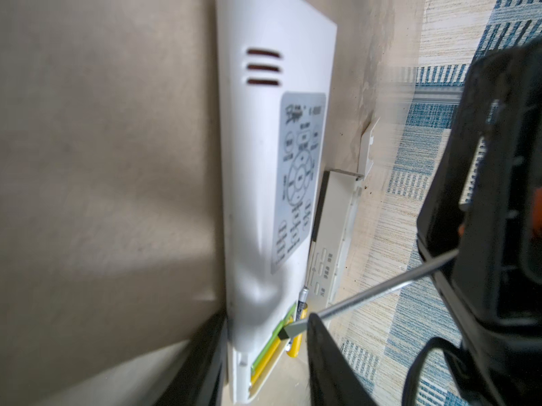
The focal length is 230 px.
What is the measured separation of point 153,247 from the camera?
2.39 inches

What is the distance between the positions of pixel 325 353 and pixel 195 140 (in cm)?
7.2

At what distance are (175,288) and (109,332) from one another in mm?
19

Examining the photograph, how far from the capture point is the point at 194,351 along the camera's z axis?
0.239 ft

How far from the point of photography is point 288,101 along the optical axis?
0.075 meters

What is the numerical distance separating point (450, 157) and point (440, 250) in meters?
0.039

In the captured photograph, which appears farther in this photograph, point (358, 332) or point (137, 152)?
point (358, 332)

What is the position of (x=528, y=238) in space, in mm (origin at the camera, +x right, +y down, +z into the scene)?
(80, 10, 74)

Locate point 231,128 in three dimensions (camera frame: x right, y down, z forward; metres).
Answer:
(-0.012, -0.021, 0.067)

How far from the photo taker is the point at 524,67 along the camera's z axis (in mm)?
70

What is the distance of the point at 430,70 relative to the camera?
586mm

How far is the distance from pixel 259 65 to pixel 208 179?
0.035 meters

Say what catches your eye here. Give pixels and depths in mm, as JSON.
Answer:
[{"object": "beige flat panel", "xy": [333, 228], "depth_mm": 162}, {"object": "white remote control", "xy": [262, 176], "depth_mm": 75}, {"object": "yellow battery", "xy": [271, 351], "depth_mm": 123}]

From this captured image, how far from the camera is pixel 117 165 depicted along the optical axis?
0.157 feet

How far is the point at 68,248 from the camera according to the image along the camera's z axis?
4.4 centimetres

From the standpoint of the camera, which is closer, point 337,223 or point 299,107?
point 299,107

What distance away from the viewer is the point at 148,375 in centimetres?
7.1

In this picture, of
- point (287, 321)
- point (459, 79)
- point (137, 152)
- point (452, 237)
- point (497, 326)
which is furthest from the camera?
point (459, 79)
